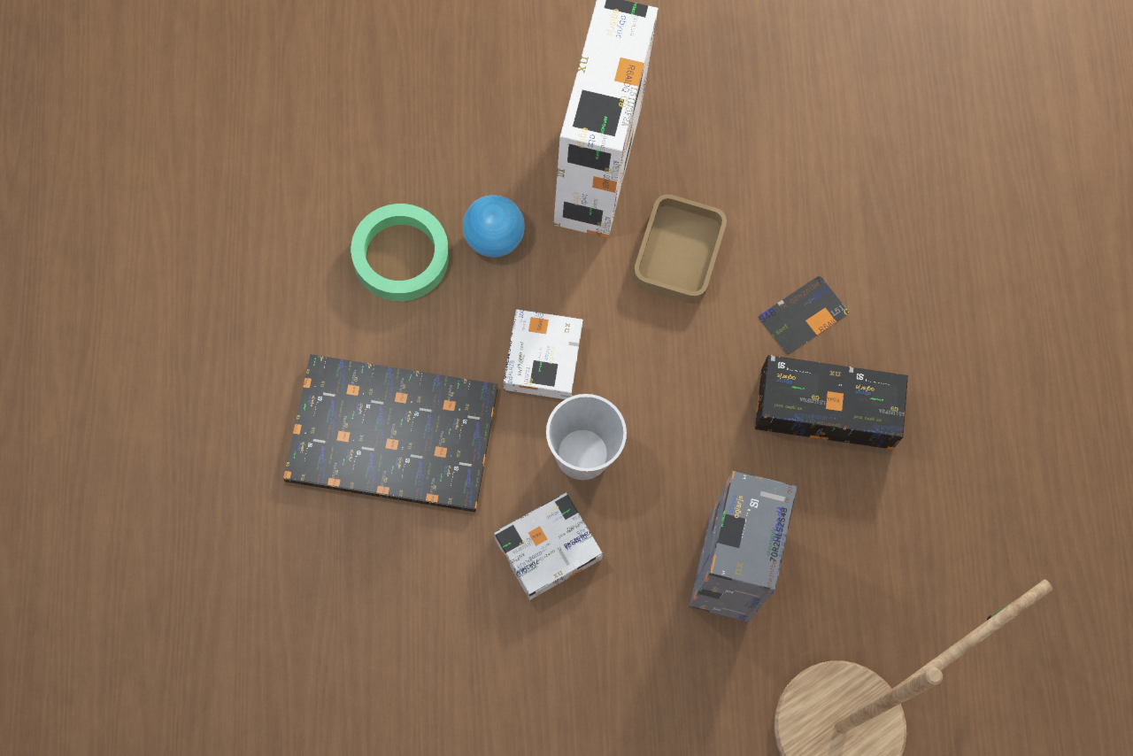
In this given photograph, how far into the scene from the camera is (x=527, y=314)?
1.733m

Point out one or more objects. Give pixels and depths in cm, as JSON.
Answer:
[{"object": "book", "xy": [391, 433], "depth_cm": 170.1}]

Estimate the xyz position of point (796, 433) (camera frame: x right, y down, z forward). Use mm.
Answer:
(243, 59, 1723)

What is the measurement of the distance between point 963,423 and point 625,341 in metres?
0.372

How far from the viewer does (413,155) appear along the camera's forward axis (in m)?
1.816

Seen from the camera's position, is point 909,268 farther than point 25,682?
Yes

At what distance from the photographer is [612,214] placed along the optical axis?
176.0 cm

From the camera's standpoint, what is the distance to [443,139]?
5.983 ft

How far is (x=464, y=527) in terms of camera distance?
1.686 metres

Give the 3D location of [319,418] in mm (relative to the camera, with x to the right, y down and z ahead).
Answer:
(-258, 42, 1703)

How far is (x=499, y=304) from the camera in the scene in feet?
5.789

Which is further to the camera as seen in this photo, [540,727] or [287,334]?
[287,334]

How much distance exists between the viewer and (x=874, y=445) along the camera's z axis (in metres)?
1.725

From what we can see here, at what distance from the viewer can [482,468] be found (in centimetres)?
170.5

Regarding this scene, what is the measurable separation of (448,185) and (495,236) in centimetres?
11.6

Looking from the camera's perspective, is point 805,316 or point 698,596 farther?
point 805,316

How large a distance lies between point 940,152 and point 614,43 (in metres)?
0.440

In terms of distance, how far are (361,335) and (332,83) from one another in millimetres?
305
